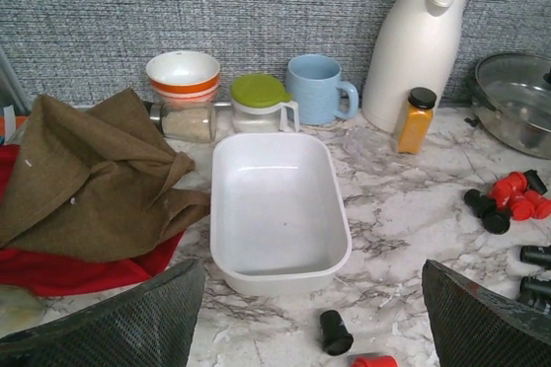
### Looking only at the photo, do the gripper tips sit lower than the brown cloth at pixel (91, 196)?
Yes.

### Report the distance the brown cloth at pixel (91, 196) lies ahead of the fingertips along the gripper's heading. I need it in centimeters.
Around 22.9 cm to go.

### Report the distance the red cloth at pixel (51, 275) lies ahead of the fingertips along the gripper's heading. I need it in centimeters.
Around 14.5 cm to go.

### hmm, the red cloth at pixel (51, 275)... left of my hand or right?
The answer is left.

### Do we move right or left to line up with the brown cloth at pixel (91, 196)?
I'm going with left.

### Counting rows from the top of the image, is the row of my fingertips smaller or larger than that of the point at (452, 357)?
The row number is smaller for the fingertips.

